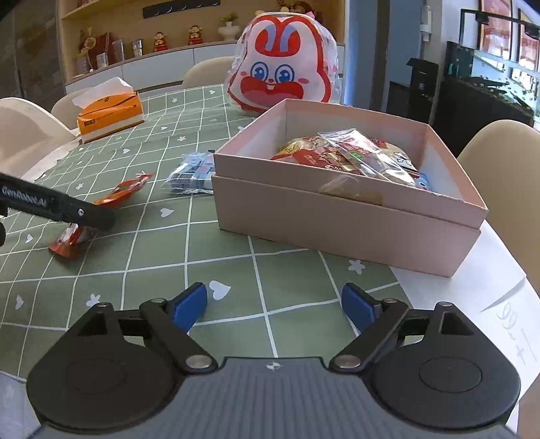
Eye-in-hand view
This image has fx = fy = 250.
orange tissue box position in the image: column 111, row 114
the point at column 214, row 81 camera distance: 32.0in
